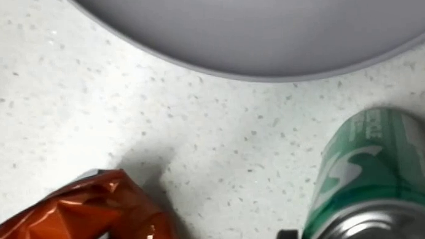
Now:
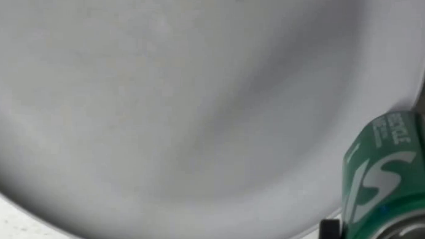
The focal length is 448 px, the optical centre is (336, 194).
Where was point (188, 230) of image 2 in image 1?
[296, 39]
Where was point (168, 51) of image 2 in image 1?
out of view
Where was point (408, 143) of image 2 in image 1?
moved
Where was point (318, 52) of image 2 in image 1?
out of view
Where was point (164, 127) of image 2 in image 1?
out of view
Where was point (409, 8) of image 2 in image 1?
out of view
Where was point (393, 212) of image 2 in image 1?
moved
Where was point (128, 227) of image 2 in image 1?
[221, 42]
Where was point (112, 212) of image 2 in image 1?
[201, 23]
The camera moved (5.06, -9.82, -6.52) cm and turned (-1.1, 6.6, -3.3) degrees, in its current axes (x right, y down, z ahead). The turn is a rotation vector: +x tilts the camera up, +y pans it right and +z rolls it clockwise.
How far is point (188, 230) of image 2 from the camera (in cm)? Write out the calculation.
Match in image 1: (296, 39)
Lens distortion: small
With the camera's turn undone = (296, 39) rotated by (1.1, -6.6, 3.3) degrees = (252, 23)
Shift in y = 23 - 230 = -207 px
Pixels from centre = 23 - 194 = -171 px
Depth = (focal length * move down - pixels from centre * move ahead) / shift = (448 * (-9.82) - (-171) * (-6.52)) / (-207) = (-4399.36 - 1114.92) / (-207) = -5514.28 / (-207) = 26.6 cm
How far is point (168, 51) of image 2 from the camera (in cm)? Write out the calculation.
Match in image 1: out of view, so can't triangulate
Depth by eye ≈ 22.5 cm
